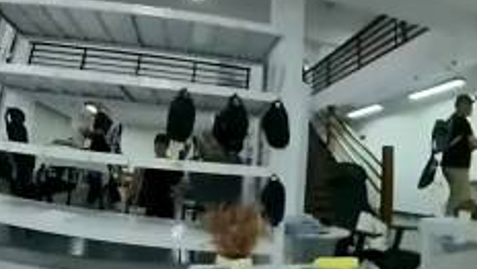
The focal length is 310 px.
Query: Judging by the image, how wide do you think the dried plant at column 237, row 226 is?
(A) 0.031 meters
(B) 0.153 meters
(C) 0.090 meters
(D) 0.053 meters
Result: B
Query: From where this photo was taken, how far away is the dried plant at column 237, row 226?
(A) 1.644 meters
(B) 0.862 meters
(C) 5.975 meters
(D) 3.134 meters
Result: B
